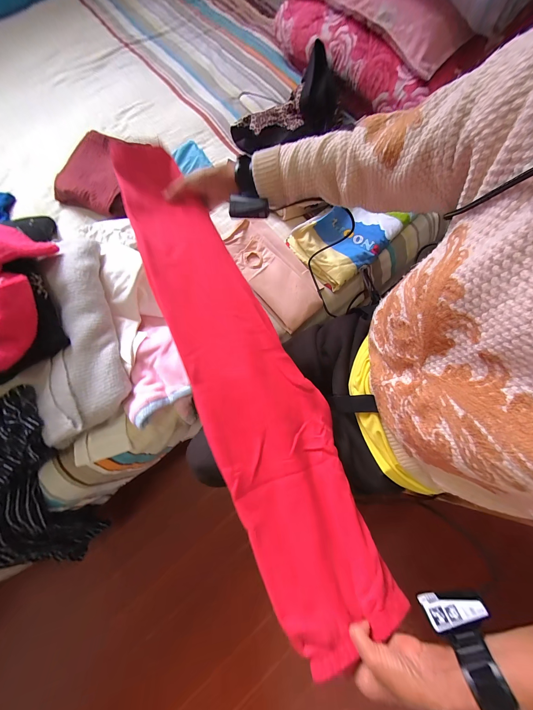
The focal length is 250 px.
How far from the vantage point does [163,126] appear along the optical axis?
0.728 m

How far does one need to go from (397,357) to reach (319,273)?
35.0 centimetres

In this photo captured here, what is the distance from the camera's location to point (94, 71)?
76.3 centimetres

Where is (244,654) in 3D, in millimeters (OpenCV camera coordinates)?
(-62, 856, 703)

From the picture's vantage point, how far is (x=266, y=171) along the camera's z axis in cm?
40.1

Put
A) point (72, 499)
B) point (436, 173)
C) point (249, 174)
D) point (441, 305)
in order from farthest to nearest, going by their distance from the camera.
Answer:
point (72, 499)
point (249, 174)
point (436, 173)
point (441, 305)

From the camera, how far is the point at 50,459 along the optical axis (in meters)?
0.483

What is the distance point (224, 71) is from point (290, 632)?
53.84 inches

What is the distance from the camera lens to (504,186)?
0.599ft

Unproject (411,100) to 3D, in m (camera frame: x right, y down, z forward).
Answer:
(0.360, -0.634, 0.612)

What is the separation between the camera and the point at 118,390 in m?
0.470

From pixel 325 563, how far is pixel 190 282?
48.3cm

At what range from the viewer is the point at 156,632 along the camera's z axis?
0.740 m

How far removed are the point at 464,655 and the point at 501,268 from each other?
40.1cm

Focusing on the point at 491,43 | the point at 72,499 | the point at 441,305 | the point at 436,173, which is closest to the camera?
the point at 441,305

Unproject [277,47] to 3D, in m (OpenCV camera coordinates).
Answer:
(0.035, -0.959, 0.766)

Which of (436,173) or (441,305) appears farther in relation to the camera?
(436,173)

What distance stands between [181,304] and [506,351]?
40.4 cm

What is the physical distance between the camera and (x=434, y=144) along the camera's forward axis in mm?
237

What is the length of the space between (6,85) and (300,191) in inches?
37.56

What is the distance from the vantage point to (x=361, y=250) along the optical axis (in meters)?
0.600

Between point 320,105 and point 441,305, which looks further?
point 320,105
